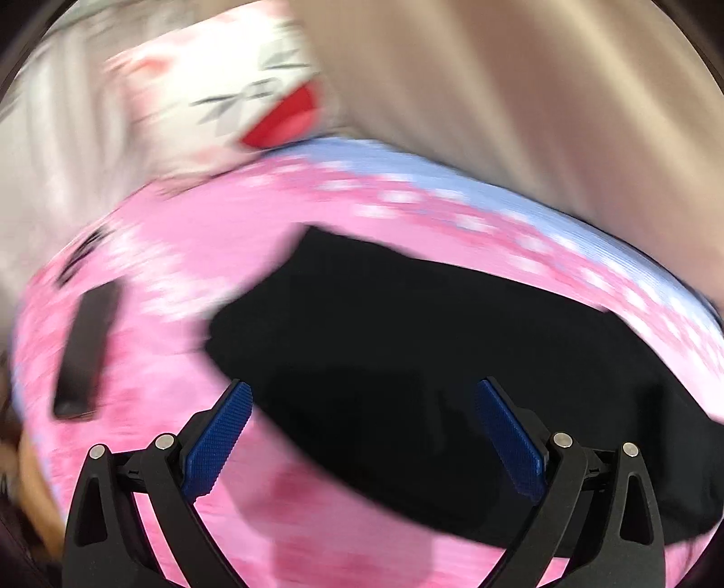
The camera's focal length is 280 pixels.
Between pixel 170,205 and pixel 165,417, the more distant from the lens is pixel 170,205.
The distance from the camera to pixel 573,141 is 25.8 centimetres.
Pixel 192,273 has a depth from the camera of 25.2 centimetres.
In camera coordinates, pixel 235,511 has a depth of 12.3 centimetres.
